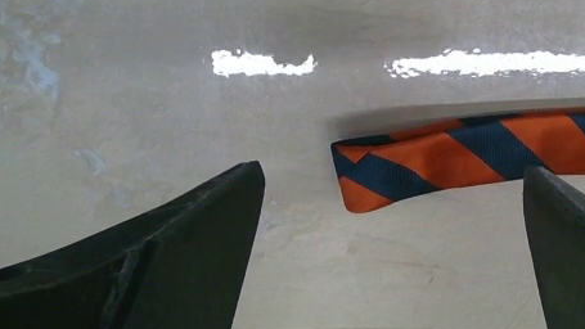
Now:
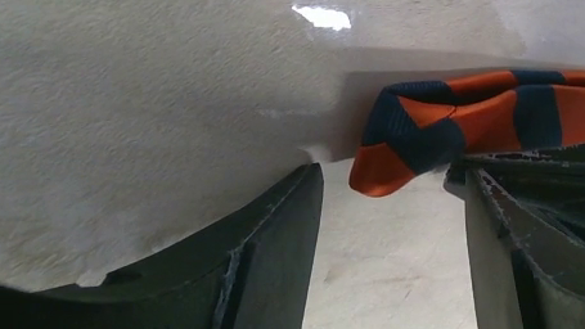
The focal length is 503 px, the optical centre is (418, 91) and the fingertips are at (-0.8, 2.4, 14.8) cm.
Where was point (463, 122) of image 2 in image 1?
[396, 159]
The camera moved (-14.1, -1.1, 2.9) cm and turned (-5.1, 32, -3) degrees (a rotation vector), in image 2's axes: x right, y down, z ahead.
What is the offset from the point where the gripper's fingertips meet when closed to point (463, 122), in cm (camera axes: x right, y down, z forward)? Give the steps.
In image 1: (396, 159)
Lens distortion: small
Corrected for the turn = (396, 159) rotated by (5.1, -32, 3) degrees = (71, 112)
Parallax in x = 71 - 463 = -392 px
Pixels from centre = 71 - 418 = -347 px
Depth = (focal length * move right - pixels from centre * move ahead) / parallax = (503 * (-14.1) - (-347) * 2.9) / (-392) = (-7092.3 - (-1006.3)) / (-392) = -6086 / (-392) = 15.5 cm
Right of the camera = (x - centre x) * depth / focal length = (463 - 418) * 15.5 / 503 = 1.4 cm
Down from the camera = (y - centre y) * depth / focal length = (122 - 91) * 15.5 / 503 = 1.0 cm
From the fingertips = (right, down, depth) - fingertips = (1.4, 1.0, 15.5) - (-0.8, 2.4, 14.8) = (2.2, -1.4, 0.7) cm
Between the fingers? no
